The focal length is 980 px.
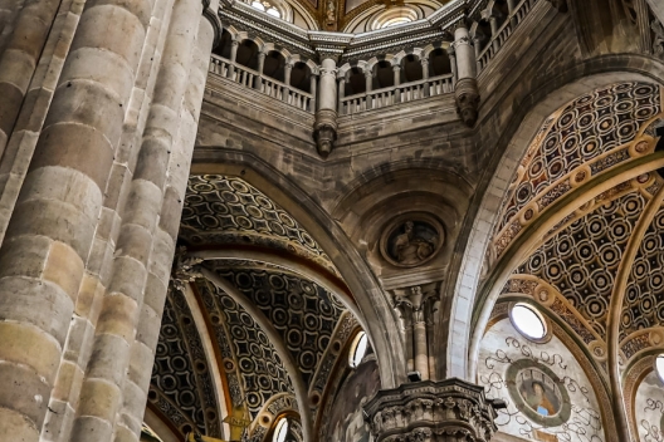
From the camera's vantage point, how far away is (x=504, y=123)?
50.4 feet

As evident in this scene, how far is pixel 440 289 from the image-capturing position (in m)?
15.5

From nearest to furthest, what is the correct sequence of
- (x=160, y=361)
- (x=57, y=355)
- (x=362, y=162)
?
1. (x=57, y=355)
2. (x=362, y=162)
3. (x=160, y=361)

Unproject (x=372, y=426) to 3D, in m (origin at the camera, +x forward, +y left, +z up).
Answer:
(14.13, -0.59, -2.94)

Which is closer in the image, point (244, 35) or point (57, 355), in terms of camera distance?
point (57, 355)

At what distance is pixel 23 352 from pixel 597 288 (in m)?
14.4

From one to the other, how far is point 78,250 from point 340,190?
1121 centimetres

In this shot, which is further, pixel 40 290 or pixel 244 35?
pixel 244 35

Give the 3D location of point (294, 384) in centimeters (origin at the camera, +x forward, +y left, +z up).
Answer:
(1827, 67, -303)

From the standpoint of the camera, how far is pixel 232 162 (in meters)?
15.7

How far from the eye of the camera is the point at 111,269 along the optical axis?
220 inches

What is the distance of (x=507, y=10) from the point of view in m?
16.2

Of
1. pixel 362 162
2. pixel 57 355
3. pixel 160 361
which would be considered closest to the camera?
pixel 57 355

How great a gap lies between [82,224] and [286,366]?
44.3 feet

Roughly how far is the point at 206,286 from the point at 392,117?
496 centimetres

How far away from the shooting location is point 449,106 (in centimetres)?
1651

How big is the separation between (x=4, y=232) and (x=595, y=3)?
10.5 metres

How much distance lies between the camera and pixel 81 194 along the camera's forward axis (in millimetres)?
5348

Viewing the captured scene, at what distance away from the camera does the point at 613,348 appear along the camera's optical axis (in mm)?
17383

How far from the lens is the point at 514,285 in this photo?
17.3 meters

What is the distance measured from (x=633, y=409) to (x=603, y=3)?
24.1 ft

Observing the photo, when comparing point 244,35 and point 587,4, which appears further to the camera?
point 244,35

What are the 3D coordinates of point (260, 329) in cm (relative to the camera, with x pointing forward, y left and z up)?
(1858, 133, -204)
